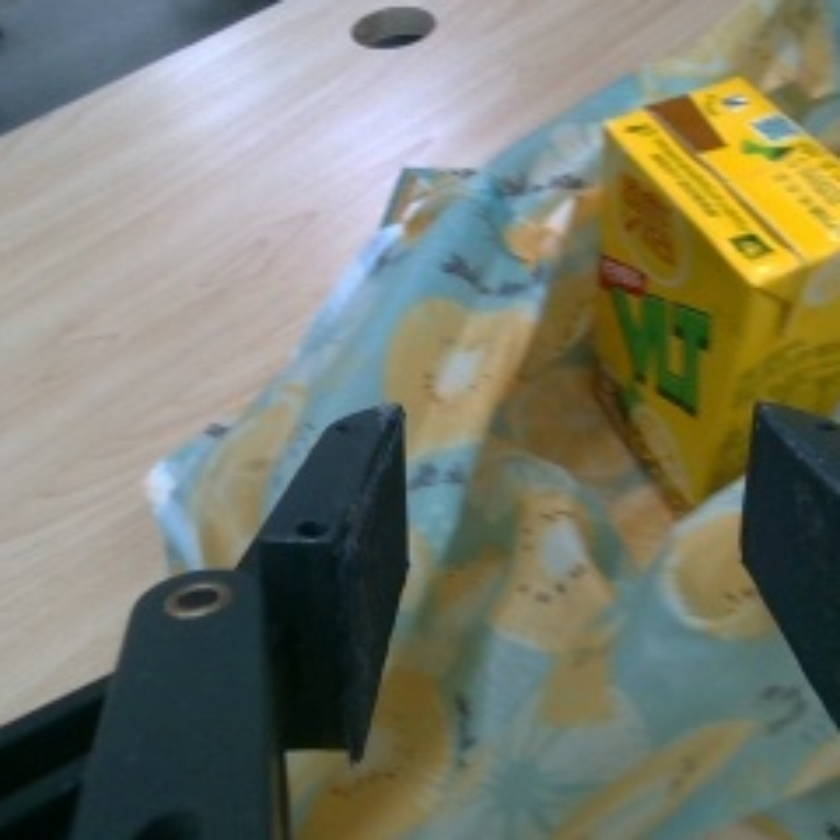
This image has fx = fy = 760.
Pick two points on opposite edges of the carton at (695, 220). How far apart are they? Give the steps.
Physical span ≈ 9.3 cm
Edge pixels: (622, 116), (829, 411)
Span in the image = √((829 - 622)² + (411 - 116)²) = 360 px
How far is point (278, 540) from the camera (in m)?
0.07
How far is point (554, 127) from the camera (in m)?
0.21
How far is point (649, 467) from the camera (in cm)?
23.7
